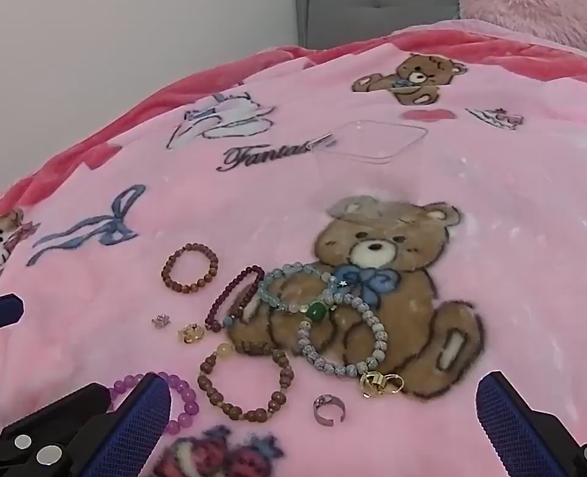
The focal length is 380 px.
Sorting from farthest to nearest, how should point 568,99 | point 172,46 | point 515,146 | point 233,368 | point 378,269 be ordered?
1. point 172,46
2. point 568,99
3. point 515,146
4. point 378,269
5. point 233,368

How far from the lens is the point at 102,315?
32.4 centimetres

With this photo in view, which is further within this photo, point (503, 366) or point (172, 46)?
point (172, 46)

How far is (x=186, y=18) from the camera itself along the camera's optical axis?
980 millimetres

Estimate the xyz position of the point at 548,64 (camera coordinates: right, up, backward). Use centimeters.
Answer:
(50.0, 36.6, -58.0)

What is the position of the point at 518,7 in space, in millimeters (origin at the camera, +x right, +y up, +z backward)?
(497, 550, -641)

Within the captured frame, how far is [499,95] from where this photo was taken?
56.6cm

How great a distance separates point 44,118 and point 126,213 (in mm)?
609

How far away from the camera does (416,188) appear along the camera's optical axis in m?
0.398

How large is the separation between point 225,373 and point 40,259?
0.309 m

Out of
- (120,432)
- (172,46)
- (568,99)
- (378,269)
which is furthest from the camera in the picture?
(172,46)

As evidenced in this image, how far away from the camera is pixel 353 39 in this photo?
1.105 metres

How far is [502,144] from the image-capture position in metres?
0.433

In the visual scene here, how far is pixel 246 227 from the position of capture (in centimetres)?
39.8

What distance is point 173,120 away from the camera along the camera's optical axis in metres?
0.722

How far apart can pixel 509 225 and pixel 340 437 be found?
0.244 m

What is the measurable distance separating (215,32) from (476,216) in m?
1.056

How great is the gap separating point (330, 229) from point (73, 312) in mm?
275

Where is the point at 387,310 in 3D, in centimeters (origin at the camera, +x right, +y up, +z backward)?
(6.8, -5.2, -26.7)

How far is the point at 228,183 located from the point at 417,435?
37.7 centimetres

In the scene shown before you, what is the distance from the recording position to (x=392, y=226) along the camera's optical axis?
13.90 inches

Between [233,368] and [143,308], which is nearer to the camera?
[233,368]

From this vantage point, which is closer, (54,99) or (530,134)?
(530,134)
